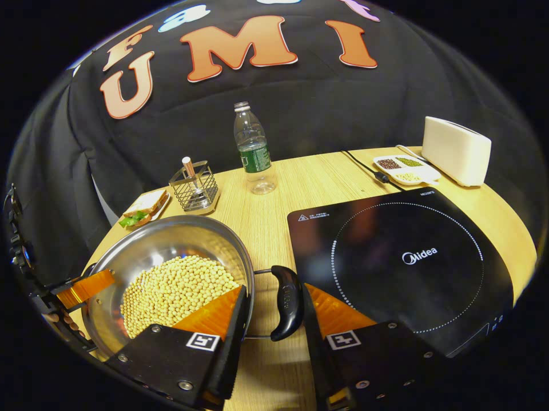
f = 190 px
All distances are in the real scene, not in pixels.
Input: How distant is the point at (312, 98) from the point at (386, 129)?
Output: 318 mm
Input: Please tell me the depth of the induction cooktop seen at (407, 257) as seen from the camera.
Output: 148 mm
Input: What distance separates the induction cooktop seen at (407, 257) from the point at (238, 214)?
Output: 307 mm
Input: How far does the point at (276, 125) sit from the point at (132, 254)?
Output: 551 mm
